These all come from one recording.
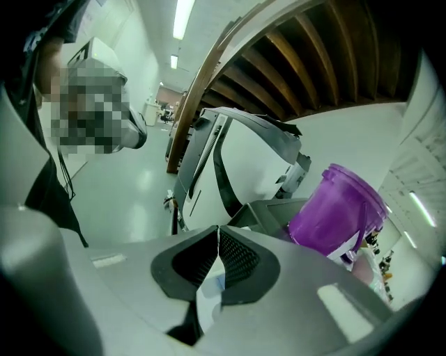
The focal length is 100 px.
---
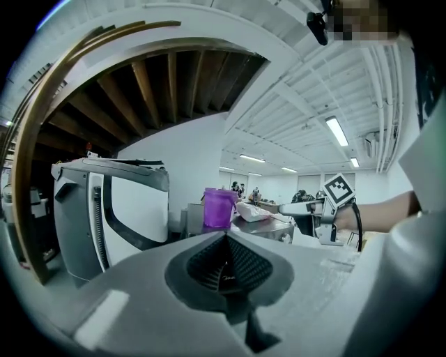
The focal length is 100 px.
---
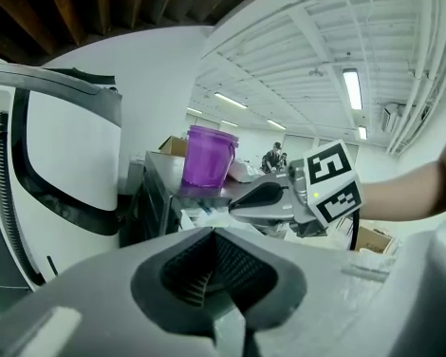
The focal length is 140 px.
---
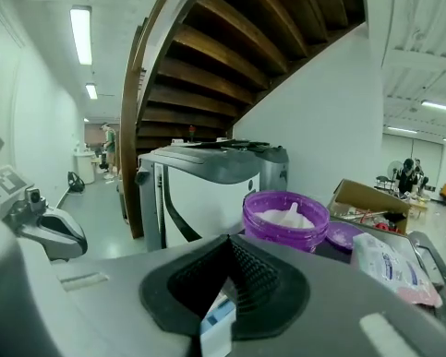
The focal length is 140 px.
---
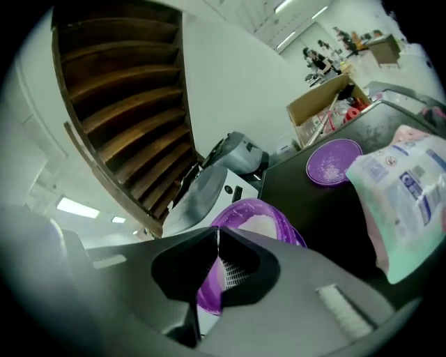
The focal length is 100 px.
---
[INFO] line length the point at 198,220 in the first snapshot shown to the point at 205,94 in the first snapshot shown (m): 1.468
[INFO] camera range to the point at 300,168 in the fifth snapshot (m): 0.311
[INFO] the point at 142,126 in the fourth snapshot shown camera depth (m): 1.394
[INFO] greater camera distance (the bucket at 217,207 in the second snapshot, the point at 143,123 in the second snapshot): point at 143,123 in the second snapshot
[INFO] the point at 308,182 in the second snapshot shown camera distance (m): 4.540
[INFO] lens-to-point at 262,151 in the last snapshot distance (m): 1.153
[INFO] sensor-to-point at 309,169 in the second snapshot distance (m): 4.284
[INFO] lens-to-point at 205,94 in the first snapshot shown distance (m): 1.189
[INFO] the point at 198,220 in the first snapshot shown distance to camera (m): 0.622
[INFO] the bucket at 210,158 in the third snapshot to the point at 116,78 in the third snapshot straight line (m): 1.472
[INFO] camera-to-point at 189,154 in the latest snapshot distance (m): 1.871
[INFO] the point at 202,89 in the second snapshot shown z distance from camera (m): 1.146
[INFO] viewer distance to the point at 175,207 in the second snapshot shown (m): 1.594
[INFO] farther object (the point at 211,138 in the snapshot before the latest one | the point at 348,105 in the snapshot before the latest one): point at 211,138 in the snapshot before the latest one
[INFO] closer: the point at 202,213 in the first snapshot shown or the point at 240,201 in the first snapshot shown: point at 240,201 in the first snapshot shown
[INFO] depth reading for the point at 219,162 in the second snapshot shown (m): 1.921
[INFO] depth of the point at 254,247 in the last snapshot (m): 0.065
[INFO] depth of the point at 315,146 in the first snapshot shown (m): 1.070
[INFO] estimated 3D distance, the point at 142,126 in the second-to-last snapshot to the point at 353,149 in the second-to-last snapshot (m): 2.196
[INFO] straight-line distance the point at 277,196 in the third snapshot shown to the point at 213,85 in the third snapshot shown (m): 4.009
